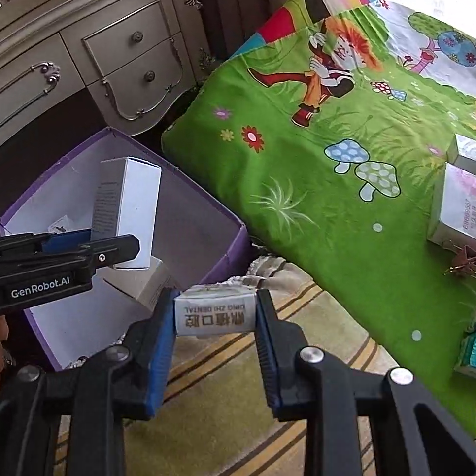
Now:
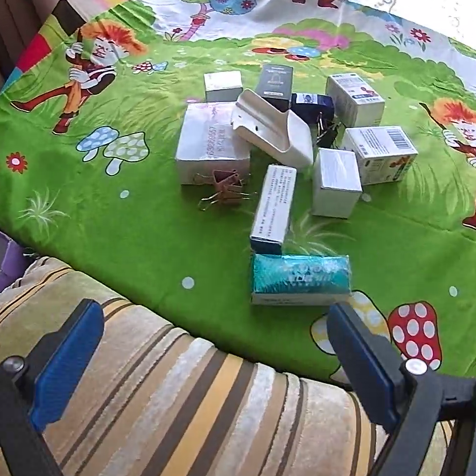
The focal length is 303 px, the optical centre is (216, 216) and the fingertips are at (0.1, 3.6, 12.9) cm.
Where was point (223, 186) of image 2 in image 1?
[468, 262]
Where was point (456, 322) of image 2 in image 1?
out of view
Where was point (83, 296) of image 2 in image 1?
[351, 329]
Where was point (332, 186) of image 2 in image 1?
out of view
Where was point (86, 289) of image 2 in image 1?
[347, 320]
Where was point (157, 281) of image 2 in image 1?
[394, 325]
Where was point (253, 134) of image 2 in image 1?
out of view
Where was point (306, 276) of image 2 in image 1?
out of view
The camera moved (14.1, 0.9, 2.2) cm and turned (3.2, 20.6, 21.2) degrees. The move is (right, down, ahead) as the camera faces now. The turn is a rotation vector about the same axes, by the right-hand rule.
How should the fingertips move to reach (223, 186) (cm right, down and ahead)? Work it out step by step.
Same point in image 1: (468, 262)
Lens distortion: too large to triangulate
Depth by eye: about 24.8 cm
Right of the camera = (x - centre x) * depth / focal length = (223 - 216) * 24.8 / 303 = 0.6 cm
Down from the camera = (y - centre y) * depth / focal length = (186 - 216) * 24.8 / 303 = -2.5 cm
Offset = (right, down, depth) - fingertips = (0.6, -2.5, 24.8) - (0.1, 3.6, 12.9) = (0.5, -6.1, 11.9) cm
Between the fingers? no
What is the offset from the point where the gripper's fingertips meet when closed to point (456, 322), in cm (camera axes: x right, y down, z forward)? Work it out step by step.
Same point in image 1: out of view, so can't triangulate
Depth by eye: about 18.1 cm
Right of the camera: about 19.8 cm
Down from the camera: about 8.8 cm
Offset = (right, down, depth) - fingertips = (19.8, 8.8, 18.1) - (0.1, 3.6, 12.9) = (19.7, 5.2, 5.2) cm
Between the fingers? no
